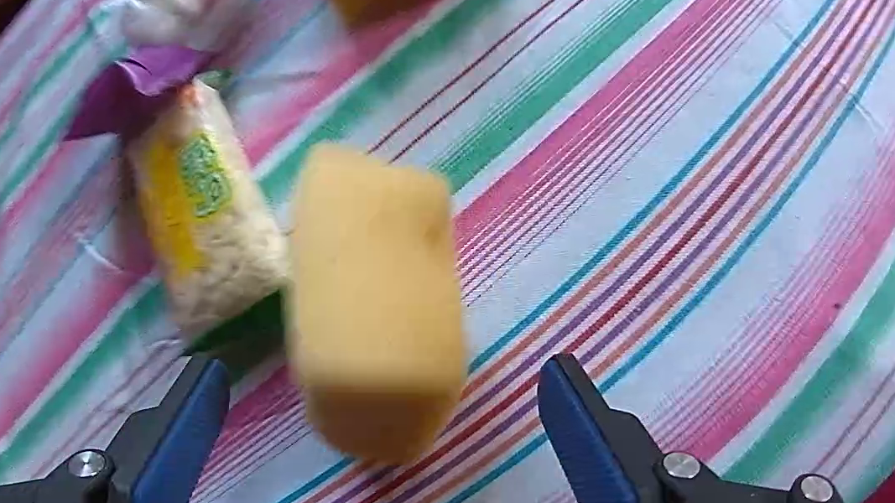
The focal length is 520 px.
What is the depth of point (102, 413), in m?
0.195
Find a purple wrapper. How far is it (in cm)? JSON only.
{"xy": [130, 89], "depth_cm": 18.4}
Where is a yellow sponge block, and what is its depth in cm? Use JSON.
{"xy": [377, 350], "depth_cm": 11.4}
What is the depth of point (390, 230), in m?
0.130
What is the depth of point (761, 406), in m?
0.116
